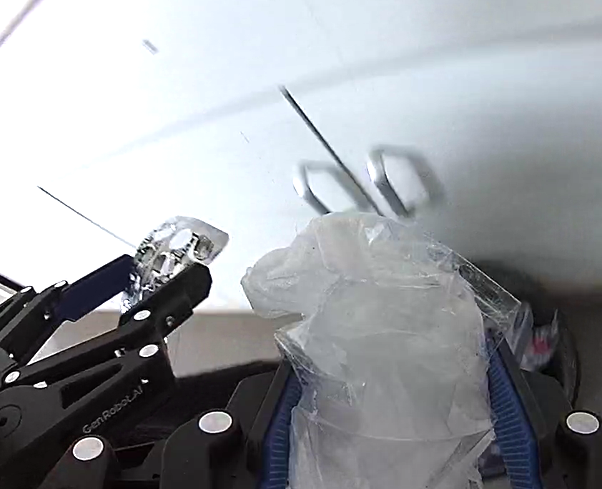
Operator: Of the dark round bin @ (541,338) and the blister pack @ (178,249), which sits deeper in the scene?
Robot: The dark round bin
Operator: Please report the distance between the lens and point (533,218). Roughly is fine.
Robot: 431 mm
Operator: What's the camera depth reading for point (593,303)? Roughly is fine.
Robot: 616 mm
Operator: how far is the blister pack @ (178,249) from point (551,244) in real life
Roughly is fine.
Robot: 452 mm
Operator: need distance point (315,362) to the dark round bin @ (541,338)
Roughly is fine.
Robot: 476 mm
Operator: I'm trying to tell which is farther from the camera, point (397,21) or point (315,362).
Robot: Point (397,21)
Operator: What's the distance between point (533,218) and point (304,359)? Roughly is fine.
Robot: 414 mm
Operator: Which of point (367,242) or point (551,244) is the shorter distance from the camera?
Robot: Point (367,242)
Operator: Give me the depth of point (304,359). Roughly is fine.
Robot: 107 mm
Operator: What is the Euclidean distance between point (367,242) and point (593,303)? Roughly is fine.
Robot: 685 mm
